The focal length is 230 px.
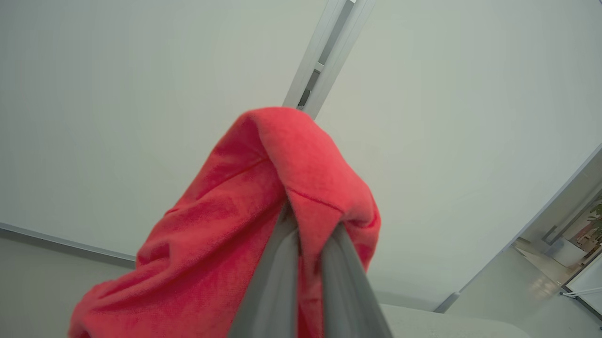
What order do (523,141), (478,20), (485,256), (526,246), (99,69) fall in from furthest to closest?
1. (526,246)
2. (485,256)
3. (523,141)
4. (478,20)
5. (99,69)

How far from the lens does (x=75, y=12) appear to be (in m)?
0.396

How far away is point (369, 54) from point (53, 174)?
0.784 meters

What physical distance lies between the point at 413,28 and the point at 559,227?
3.971 m

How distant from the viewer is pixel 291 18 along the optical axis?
1.517 ft

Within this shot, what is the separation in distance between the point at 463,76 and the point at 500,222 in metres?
0.588

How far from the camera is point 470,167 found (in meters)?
0.687

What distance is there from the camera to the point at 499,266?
2220 mm

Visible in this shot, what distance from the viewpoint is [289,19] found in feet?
1.519

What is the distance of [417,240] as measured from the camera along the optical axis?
791 mm

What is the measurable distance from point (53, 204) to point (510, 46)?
1.196m

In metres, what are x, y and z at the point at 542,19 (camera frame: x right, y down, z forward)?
(0.587, -0.361, 0.519)

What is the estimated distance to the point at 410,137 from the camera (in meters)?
0.618

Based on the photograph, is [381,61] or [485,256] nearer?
[381,61]

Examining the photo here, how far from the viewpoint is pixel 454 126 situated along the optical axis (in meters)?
0.620

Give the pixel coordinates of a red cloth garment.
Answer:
[225, 226]

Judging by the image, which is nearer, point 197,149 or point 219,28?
point 219,28

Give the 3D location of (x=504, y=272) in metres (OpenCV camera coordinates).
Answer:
(1.989, 1.031, 2.177)
